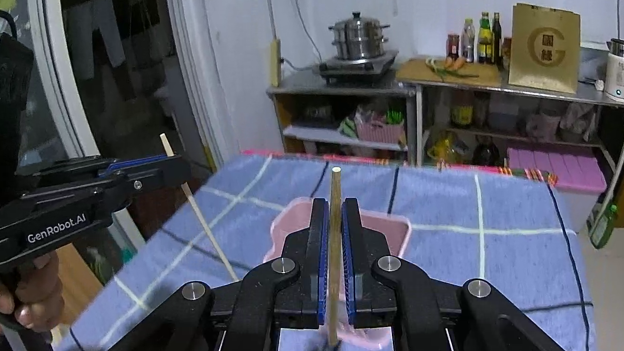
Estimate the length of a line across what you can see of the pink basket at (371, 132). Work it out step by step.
Real size: about 21.8 cm
Edges: (356, 131), (403, 133)
Size in the image = sqrt((403 - 356)^2 + (133 - 131)^2) = 47 px
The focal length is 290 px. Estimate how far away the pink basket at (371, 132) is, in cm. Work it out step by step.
Distance = focal length * real size / size in the image = 290 * 21.8 / 47 = 134.5 cm
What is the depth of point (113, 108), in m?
2.50
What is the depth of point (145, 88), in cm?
285.4
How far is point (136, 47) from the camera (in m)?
2.60
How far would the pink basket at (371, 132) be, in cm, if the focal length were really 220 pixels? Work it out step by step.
Distance = focal length * real size / size in the image = 220 * 21.8 / 47 = 102.0 cm
